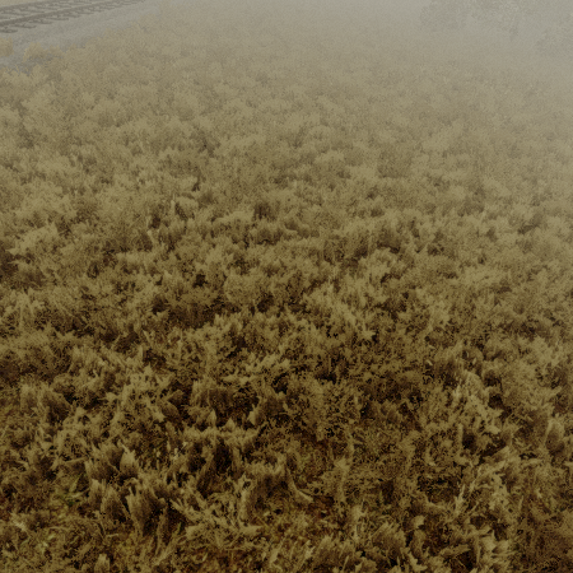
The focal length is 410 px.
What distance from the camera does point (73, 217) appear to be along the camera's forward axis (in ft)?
18.8

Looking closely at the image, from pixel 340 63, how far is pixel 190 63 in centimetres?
610

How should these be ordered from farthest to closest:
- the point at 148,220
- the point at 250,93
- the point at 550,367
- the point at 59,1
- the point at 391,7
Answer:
the point at 391,7 → the point at 59,1 → the point at 250,93 → the point at 148,220 → the point at 550,367

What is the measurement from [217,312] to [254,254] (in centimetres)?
121

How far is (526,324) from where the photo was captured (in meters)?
5.06

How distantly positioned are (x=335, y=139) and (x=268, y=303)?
5175 mm

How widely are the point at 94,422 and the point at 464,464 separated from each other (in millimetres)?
3045

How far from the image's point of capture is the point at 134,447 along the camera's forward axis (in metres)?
3.59

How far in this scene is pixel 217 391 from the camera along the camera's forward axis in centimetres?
399

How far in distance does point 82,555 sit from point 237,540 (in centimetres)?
105

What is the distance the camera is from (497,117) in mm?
11987

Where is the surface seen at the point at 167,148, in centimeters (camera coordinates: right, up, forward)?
(-230, 273, 814)

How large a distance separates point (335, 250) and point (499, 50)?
2501 cm

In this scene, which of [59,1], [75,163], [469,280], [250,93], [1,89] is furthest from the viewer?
[59,1]

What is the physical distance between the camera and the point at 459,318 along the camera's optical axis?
14.9 ft

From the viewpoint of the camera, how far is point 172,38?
1549cm

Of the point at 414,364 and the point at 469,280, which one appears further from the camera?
the point at 469,280

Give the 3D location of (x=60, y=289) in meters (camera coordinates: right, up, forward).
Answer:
(-2.34, -0.02, 4.52)

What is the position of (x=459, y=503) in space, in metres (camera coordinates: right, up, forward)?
(1.36, -1.69, 3.15)

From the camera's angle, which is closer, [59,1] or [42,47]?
[42,47]

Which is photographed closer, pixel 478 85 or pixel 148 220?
pixel 148 220

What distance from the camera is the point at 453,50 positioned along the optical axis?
2161cm
